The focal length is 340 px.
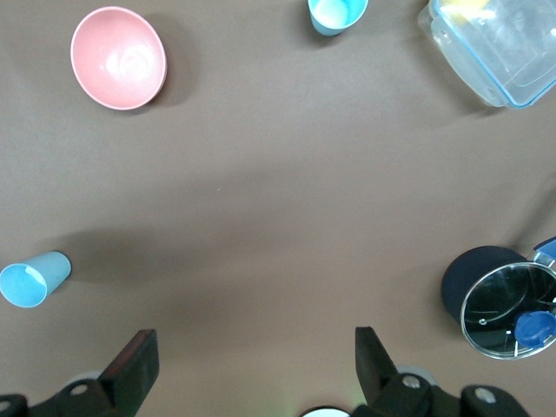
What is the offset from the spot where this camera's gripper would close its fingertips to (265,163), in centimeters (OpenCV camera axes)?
(-1.3, -13.5, 38.8)

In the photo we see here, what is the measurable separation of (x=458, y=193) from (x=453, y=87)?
0.171 metres

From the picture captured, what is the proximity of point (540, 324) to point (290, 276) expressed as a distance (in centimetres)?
38.6

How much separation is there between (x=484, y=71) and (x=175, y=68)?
17.34 inches

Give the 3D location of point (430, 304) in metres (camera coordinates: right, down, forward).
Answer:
(0.277, 0.175, 0.616)

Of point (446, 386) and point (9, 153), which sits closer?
point (9, 153)

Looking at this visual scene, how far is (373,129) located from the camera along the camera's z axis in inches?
21.09

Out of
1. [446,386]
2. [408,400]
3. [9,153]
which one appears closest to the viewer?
[408,400]

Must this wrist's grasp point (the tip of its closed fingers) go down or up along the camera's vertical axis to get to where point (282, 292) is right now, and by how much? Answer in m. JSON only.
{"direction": "down", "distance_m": 0.090}

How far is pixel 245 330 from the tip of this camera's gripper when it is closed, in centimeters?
50.3

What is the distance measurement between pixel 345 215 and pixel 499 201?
262 millimetres

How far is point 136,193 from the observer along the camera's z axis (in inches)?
22.37

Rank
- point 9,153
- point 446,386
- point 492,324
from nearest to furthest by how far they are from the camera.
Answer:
1. point 9,153
2. point 492,324
3. point 446,386

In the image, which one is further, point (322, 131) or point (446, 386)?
point (446, 386)

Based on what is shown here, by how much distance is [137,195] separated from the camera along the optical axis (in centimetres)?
56.9

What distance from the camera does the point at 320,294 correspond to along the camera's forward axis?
2.012 ft

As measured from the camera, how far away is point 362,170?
1.815 ft

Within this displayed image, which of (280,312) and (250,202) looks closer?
(250,202)

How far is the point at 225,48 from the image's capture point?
50.7cm

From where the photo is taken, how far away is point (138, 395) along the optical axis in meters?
0.129

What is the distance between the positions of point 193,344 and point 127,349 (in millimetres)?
566

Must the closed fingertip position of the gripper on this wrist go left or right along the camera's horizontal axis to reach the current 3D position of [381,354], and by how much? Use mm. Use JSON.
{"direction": "right", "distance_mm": 48}

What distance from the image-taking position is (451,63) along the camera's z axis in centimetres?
47.3

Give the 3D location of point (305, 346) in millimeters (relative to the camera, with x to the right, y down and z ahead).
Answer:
(48, 261, 642)

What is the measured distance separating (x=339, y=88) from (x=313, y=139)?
0.087 metres

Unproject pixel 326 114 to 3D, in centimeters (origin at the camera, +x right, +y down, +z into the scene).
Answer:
(7.3, -15.1, 53.0)

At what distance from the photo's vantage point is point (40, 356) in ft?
2.157
